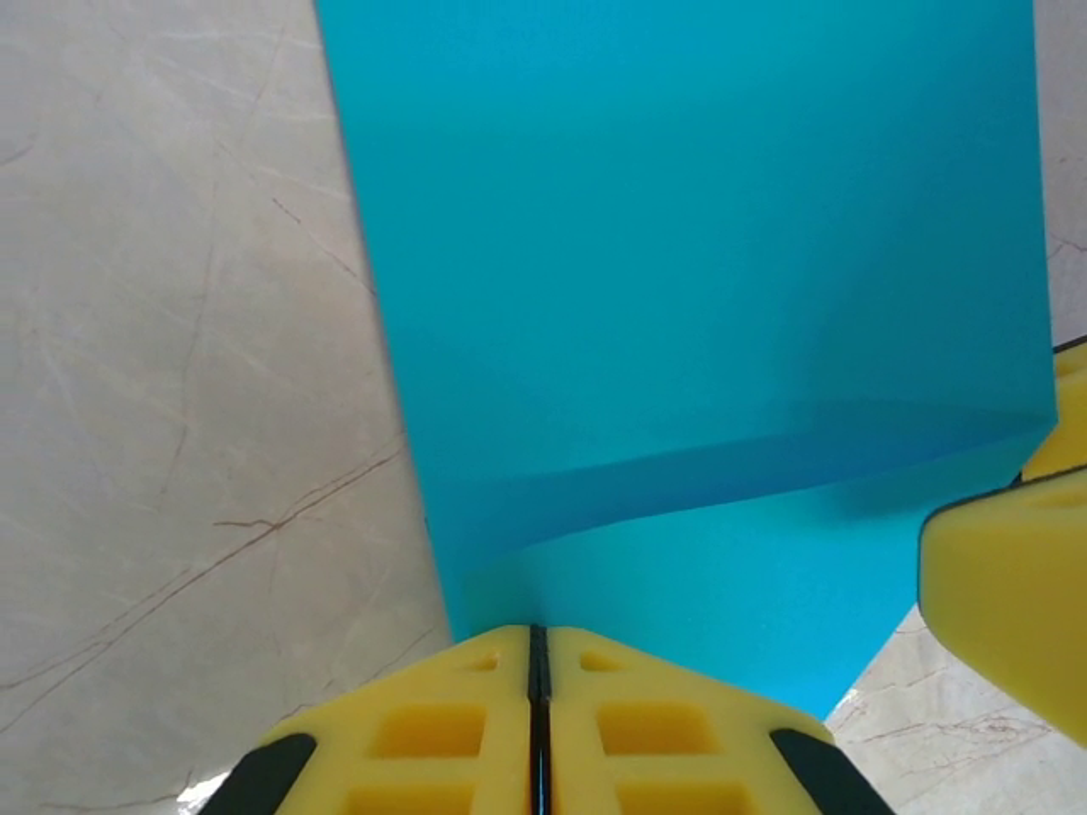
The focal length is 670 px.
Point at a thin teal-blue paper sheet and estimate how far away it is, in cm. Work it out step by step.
Location: (707, 255)
Edges: (391, 357), (1050, 357)
Size in pixels = 1050 − 391 = 659 px
Actual size ≈ 10.6 cm
Depth = focal length × actual size ÷ size in pixels = 670 × 10.6 ÷ 659 = 10.8 cm
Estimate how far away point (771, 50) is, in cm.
10.0
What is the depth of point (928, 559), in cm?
7.6
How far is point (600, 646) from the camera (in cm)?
8.1
